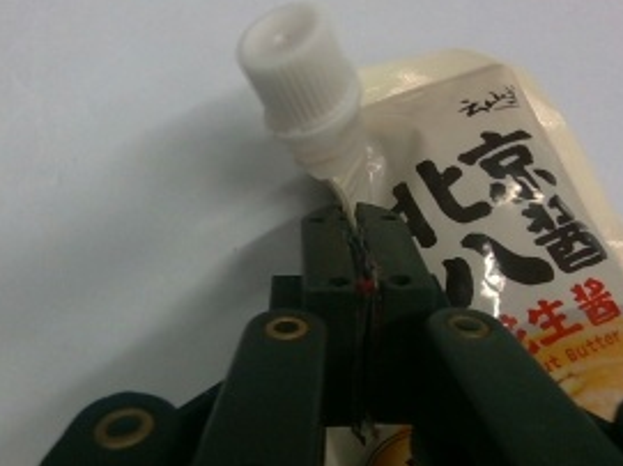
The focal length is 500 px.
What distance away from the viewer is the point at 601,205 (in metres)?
0.13

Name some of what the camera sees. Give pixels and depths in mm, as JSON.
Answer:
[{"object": "pouch", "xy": [550, 267], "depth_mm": 99}, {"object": "ribbed white screw cap", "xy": [300, 63], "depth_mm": 73}]

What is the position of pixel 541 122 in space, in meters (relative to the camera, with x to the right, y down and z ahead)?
(0.061, -0.029, 0.133)

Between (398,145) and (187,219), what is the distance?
1.98 inches

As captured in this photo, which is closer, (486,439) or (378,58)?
(486,439)

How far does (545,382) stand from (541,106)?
0.10 m

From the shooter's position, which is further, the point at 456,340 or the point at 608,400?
the point at 608,400

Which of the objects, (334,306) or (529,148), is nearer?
(334,306)

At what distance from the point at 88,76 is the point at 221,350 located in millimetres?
78

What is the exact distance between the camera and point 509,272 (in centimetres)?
9.7

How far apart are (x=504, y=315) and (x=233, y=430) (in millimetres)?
61

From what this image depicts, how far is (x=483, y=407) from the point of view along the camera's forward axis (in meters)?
0.06

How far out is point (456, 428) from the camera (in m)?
0.06

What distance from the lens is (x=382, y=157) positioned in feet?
0.32

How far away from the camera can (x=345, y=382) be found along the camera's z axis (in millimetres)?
75

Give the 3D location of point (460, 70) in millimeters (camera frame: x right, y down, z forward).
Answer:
(35, -39, 119)

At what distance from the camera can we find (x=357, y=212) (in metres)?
0.09

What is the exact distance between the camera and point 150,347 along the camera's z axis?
0.10 metres
